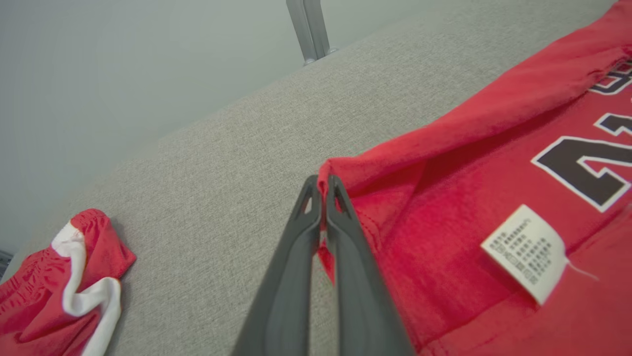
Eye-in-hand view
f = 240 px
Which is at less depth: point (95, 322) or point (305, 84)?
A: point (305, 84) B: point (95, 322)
B
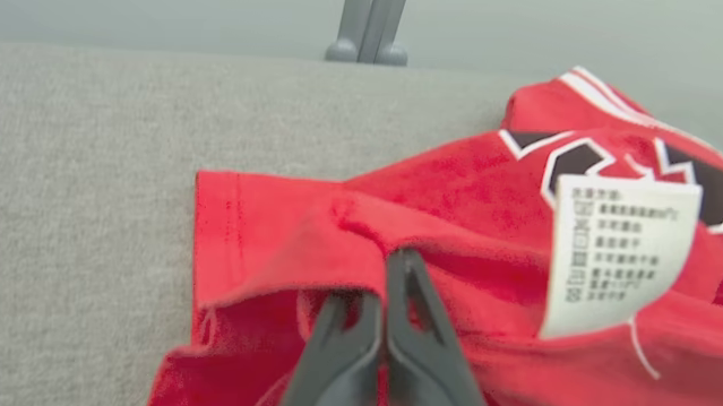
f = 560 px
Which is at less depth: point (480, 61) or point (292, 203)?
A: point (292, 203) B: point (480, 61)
A
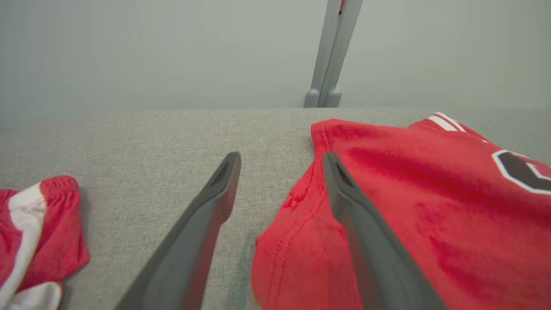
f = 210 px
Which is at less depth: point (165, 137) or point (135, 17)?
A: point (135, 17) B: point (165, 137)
B
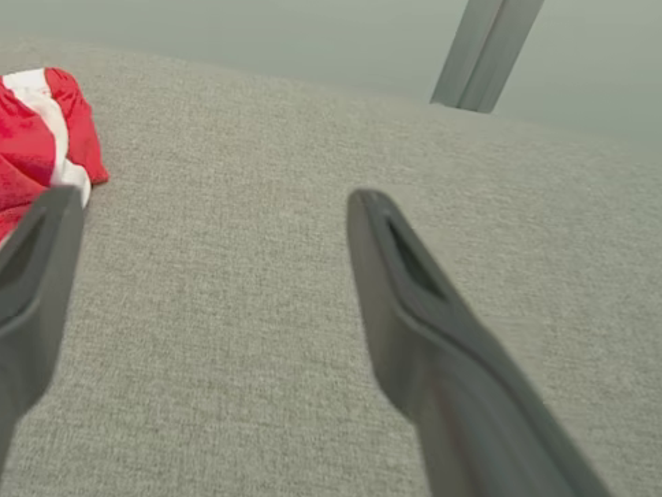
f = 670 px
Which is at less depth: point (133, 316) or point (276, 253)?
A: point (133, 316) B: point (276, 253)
A
